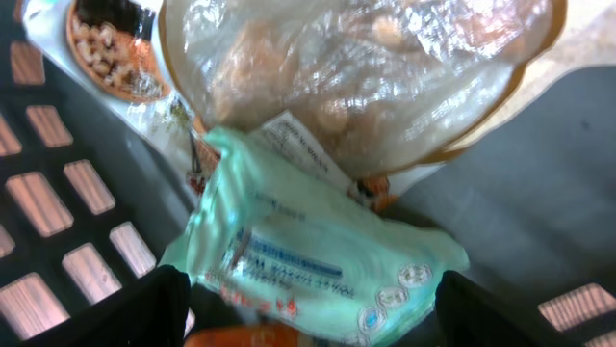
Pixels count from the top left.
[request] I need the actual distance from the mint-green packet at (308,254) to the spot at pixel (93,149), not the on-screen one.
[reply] approx 12.6 cm
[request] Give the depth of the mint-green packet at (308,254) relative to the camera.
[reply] The depth is 11.0 cm.
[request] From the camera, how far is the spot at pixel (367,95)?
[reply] Estimated at 12.2 cm.
